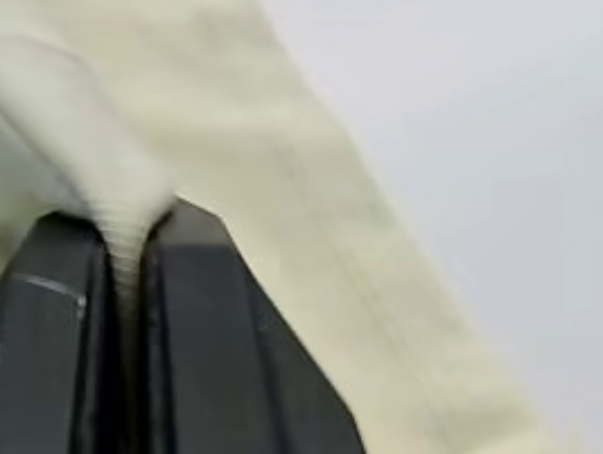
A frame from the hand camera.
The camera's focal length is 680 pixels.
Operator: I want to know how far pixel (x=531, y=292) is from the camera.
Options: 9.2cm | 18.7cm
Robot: 18.7cm
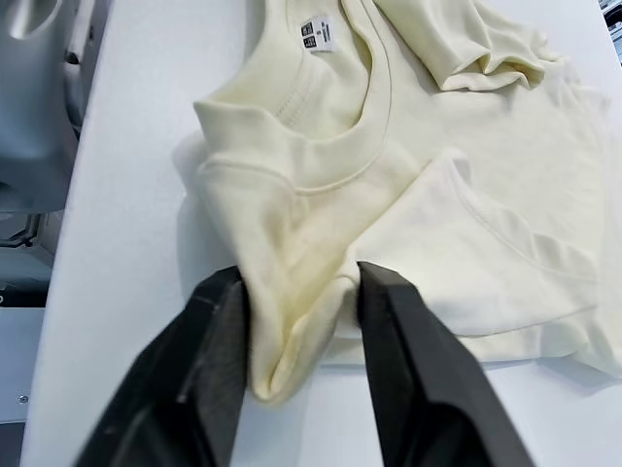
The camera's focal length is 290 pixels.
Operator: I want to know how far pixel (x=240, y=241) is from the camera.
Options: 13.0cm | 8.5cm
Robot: 8.5cm
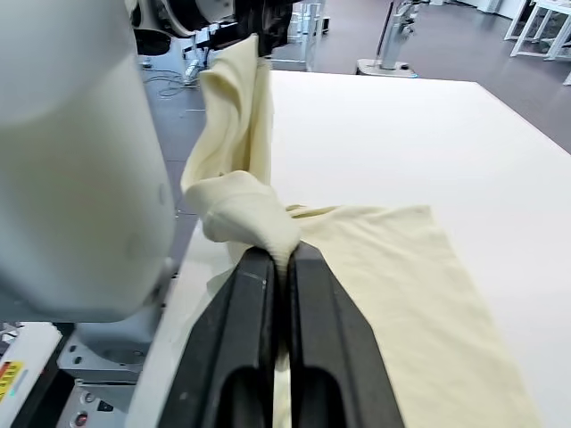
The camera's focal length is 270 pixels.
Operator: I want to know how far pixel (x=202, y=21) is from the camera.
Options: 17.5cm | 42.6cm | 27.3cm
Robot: 27.3cm
